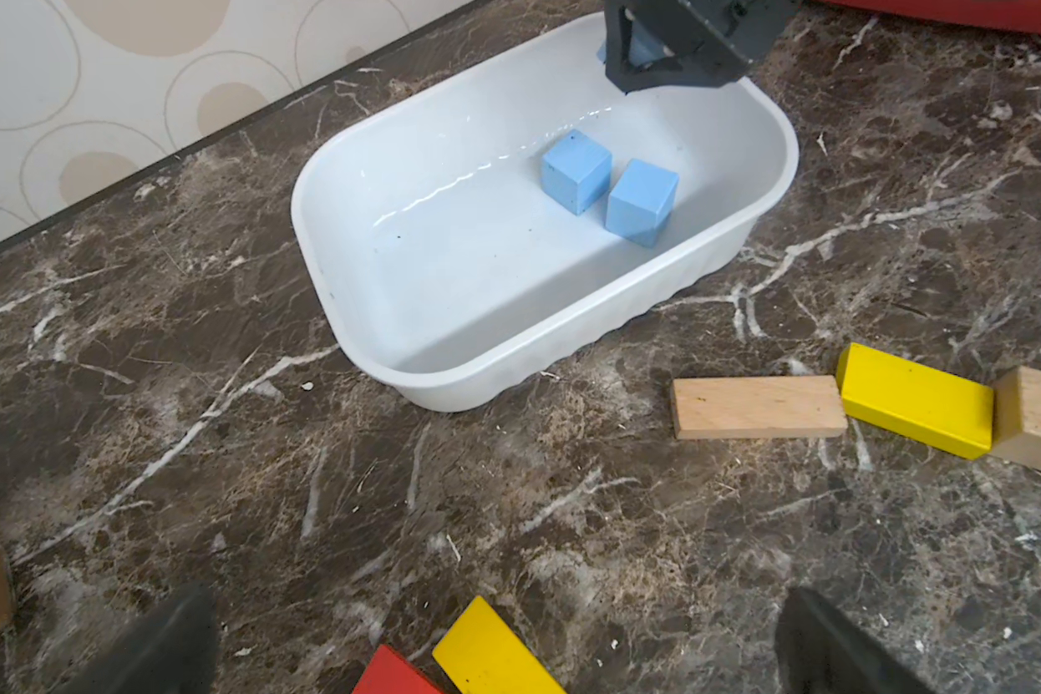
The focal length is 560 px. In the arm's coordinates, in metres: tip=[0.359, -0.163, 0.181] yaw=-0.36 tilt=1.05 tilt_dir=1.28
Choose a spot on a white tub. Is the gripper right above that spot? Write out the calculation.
White tub: at (467, 283)
Spot straight below the gripper: (552, 656)
Offset right in the image: about -0.039 m
Offset up in the image: about 0.178 m
Image right, in the arm's axes = (cos(yaw), sin(yaw)) = (cos(-0.36), sin(-0.36)) = (0.936, -0.352)
Image up, in the arm's axes = (-sin(yaw), cos(yaw)) = (0.352, 0.936)
Move = offset right * image right + offset up * image up = -0.039 * (0.936, -0.352) + 0.178 * (0.352, 0.936) = (0.026, 0.180) m
Target = tip + move = (0.359, -0.163) + (0.026, 0.180) = (0.385, 0.017) m
Distance to move = sqrt(0.026^2 + 0.180^2) = 0.182 m
Lined up (within 0.02 m)? 0.182 >= 0.02, so no
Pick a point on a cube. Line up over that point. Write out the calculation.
Cube: at (646, 189)
Spot straight below the gripper: (552, 656)
Offset right in the image: about 0.066 m
Offset up in the image: about 0.207 m
Image right, in the arm's axes = (cos(yaw), sin(yaw)) = (cos(-0.36), sin(-0.36)) = (0.936, -0.352)
Image up, in the arm's axes = (-sin(yaw), cos(yaw)) = (0.352, 0.936)
Move = offset right * image right + offset up * image up = 0.066 * (0.936, -0.352) + 0.207 * (0.352, 0.936) = (0.135, 0.171) m
Target = tip + move = (0.359, -0.163) + (0.135, 0.171) = (0.494, 0.008) m
Distance to move = sqrt(0.135^2 + 0.171^2) = 0.218 m
Lined up already (within 0.02 m)? 0.218 >= 0.02, so no
